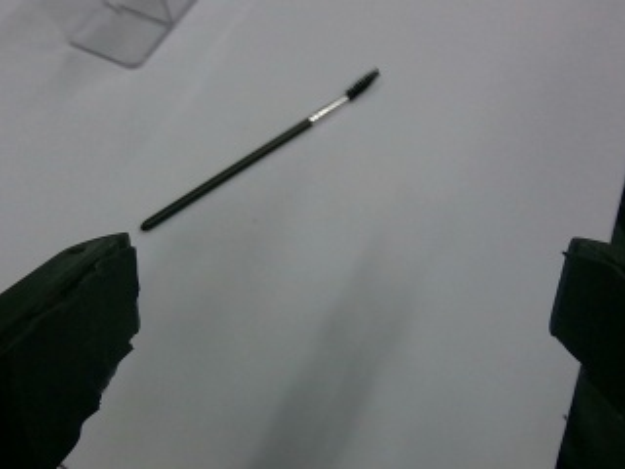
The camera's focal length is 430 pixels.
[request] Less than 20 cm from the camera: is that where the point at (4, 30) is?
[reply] no
